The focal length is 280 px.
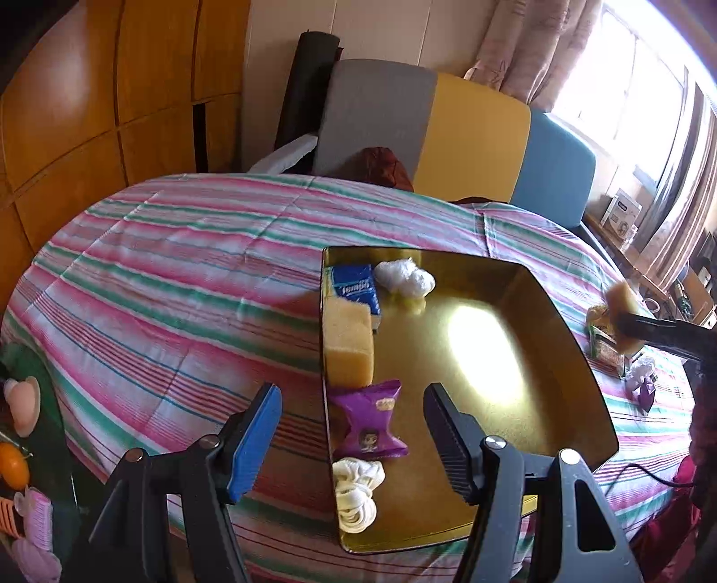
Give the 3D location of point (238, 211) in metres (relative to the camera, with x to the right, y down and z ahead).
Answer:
(-0.190, -0.168, 0.411)

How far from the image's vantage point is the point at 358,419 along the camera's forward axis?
0.17m

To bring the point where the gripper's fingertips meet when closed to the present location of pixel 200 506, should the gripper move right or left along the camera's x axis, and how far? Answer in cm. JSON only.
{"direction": "left", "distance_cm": 3.7}

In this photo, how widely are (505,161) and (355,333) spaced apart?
3.238 ft

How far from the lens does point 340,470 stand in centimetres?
15.8

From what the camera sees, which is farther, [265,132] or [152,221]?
[265,132]

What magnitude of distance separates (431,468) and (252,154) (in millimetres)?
1467

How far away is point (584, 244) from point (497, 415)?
1.780ft

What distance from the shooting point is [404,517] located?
0.16m

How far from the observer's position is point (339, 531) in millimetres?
112

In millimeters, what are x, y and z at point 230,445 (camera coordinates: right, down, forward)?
(-38, 41, 72)

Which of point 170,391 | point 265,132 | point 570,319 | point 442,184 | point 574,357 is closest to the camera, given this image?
point 170,391

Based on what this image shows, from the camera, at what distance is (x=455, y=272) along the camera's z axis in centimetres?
32.8

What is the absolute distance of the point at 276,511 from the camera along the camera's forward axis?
15.4 cm

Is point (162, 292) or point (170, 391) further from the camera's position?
point (162, 292)

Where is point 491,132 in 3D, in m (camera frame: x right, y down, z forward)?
(0.498, -0.642, 0.737)

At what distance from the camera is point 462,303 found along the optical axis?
1.077ft

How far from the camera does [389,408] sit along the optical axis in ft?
0.61

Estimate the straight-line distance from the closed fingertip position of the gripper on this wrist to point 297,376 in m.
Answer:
0.12

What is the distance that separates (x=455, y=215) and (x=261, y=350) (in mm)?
438

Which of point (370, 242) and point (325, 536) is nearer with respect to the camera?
point (325, 536)

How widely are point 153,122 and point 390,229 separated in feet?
2.87

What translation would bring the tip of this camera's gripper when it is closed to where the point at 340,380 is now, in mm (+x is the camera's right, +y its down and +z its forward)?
(-9, 15, 65)

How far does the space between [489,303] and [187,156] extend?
3.695ft

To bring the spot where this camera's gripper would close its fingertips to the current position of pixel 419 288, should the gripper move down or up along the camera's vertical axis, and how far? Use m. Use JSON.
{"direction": "up", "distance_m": 0.061}

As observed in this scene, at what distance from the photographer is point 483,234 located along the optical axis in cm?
46.6

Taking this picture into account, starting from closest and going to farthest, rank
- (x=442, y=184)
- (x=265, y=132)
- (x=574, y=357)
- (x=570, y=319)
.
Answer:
(x=574, y=357) → (x=570, y=319) → (x=442, y=184) → (x=265, y=132)
